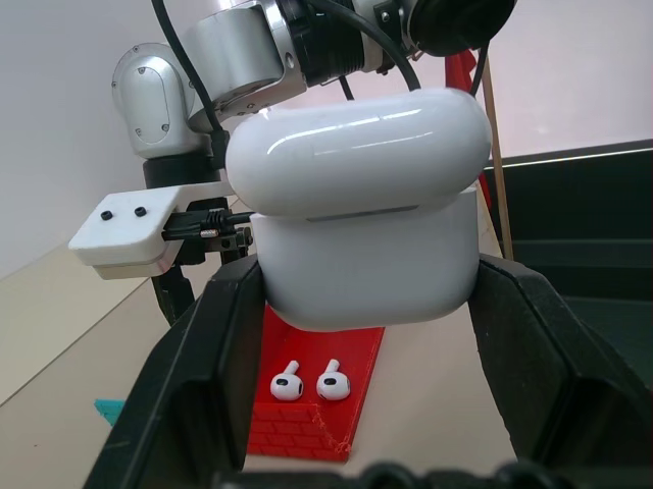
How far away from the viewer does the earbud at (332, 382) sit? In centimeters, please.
From the lens, the earbud at (332, 382) is about 21.5 cm away.

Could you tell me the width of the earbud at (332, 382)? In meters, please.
The width of the earbud at (332, 382) is 0.016 m.

